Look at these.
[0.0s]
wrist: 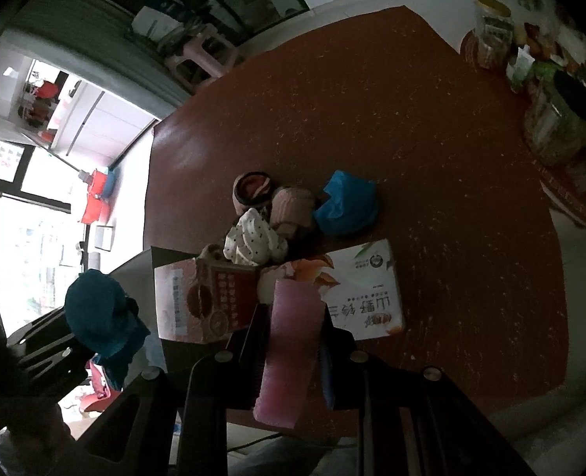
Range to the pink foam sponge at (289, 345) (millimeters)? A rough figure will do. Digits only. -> 102
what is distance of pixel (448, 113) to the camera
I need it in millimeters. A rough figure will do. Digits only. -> 254
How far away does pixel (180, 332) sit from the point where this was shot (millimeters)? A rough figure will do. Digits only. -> 193
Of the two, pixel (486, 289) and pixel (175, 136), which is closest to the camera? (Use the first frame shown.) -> pixel (486, 289)
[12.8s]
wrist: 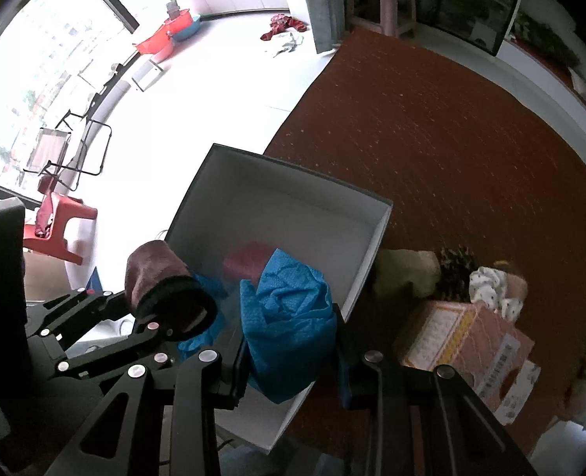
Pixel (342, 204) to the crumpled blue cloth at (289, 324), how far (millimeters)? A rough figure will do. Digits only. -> 201
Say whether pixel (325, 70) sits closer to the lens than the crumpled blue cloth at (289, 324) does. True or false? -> False
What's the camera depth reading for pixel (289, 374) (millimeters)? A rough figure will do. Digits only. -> 82
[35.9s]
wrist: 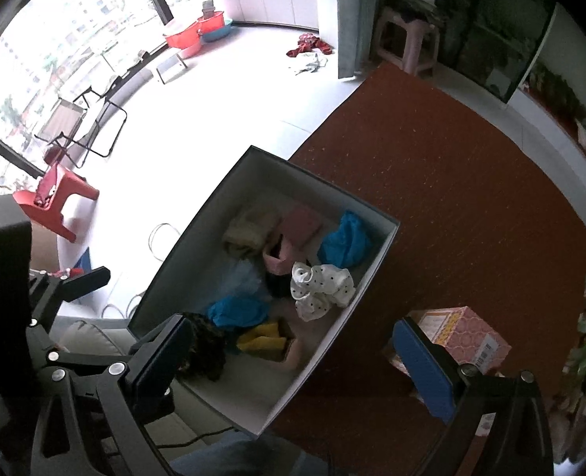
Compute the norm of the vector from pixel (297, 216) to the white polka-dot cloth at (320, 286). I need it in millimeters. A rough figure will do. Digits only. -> 128
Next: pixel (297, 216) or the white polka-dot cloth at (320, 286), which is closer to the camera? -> white polka-dot cloth at (320, 286)
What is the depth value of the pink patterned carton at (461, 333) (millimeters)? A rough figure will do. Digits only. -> 146
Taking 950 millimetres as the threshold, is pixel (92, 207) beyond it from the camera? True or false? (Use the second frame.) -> True
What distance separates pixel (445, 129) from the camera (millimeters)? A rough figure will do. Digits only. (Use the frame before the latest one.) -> 298
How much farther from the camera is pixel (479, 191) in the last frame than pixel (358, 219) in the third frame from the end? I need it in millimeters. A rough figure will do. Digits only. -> 64
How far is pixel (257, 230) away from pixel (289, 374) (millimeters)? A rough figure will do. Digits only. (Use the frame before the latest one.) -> 250
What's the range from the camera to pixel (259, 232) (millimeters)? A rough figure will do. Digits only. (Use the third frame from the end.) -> 263
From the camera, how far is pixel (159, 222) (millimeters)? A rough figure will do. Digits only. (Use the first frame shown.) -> 481
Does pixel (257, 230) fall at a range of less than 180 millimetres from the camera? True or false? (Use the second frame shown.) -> False
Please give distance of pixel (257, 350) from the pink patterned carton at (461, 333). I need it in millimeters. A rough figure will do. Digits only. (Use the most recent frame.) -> 207
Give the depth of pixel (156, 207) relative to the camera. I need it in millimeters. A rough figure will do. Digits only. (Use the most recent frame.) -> 1076
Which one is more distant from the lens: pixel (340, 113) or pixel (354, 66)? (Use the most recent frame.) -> pixel (354, 66)
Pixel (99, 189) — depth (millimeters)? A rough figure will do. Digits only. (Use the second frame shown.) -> 1258
